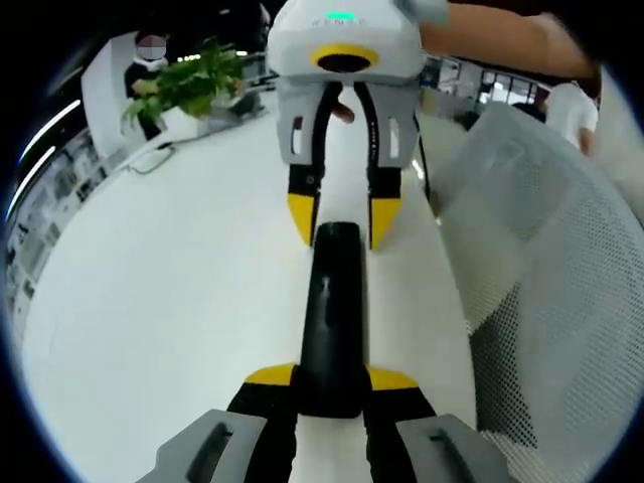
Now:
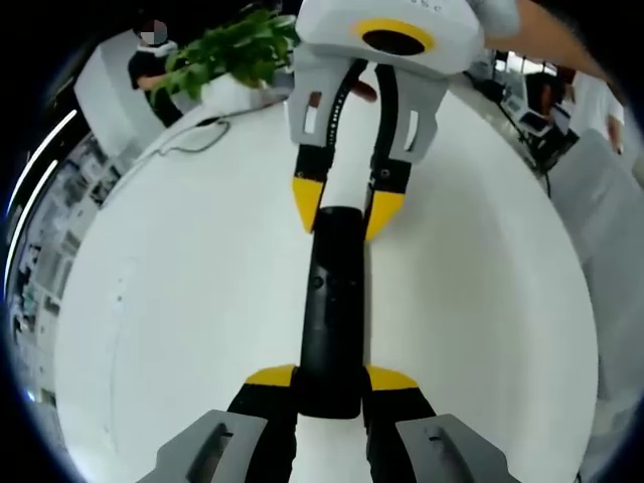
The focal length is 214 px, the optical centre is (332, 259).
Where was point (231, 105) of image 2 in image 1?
[184, 132]
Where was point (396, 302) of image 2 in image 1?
[175, 284]
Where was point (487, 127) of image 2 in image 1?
hidden
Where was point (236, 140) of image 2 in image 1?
[169, 166]
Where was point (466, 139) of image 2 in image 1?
[341, 152]
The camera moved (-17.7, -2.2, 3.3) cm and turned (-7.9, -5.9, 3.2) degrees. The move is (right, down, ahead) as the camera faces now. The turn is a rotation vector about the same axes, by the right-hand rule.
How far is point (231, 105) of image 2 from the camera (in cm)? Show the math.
Match in image 1: (184, 132)
Lens distortion: too large to triangulate
Depth: about 40.6 cm
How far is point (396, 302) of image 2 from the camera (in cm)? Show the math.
Match in image 1: (175, 284)
Lens distortion: too large to triangulate
Depth: about 14.6 cm
